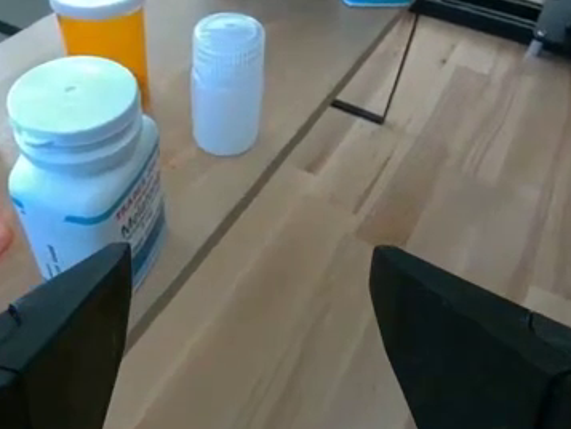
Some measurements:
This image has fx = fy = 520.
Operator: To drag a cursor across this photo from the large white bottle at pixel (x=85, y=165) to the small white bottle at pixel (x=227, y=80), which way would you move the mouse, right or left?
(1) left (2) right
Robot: 2
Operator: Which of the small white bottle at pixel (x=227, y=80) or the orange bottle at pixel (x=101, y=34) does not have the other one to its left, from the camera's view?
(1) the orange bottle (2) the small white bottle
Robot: 1
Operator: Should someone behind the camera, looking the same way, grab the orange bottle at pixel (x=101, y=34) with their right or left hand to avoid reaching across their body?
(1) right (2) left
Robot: 2
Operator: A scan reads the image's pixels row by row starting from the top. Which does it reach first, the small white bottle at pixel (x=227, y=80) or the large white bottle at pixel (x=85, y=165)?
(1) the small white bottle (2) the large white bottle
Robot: 1
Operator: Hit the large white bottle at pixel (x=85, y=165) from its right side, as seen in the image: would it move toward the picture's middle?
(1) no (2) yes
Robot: 1
